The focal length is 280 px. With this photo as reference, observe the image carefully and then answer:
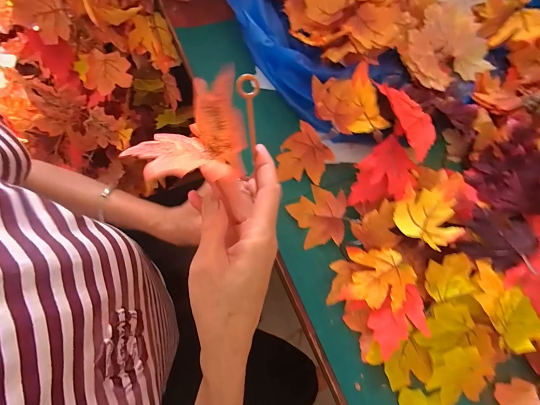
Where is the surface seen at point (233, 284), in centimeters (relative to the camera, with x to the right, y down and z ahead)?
(-2.6, 5.7, 19.3)

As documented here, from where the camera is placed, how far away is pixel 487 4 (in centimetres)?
56.3

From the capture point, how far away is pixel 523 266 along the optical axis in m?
0.331

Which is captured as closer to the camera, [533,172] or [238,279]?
[238,279]

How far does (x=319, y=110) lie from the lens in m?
0.367

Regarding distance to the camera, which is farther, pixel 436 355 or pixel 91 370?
pixel 436 355

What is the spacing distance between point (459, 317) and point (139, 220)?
40.4 centimetres

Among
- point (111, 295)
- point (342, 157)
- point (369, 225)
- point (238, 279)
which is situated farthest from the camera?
point (342, 157)

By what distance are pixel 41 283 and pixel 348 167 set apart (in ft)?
1.200

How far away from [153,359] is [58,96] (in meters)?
0.542

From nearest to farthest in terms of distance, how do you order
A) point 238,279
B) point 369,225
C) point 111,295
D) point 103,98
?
point 238,279 < point 111,295 < point 369,225 < point 103,98

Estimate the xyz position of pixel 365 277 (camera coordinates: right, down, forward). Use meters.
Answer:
(0.123, 0.096, 0.353)

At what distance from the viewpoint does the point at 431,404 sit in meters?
0.332

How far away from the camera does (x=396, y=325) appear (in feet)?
1.109

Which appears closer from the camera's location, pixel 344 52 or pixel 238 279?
pixel 238 279

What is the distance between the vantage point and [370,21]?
1.310 ft

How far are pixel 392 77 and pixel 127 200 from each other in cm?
44.6

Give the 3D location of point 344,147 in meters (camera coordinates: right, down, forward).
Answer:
(0.114, -0.083, 0.421)

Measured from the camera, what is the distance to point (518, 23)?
466mm

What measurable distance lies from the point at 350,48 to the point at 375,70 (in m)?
0.101

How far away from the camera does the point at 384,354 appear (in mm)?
320

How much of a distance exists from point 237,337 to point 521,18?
2.183 feet

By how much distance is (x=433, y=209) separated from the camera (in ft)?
1.228
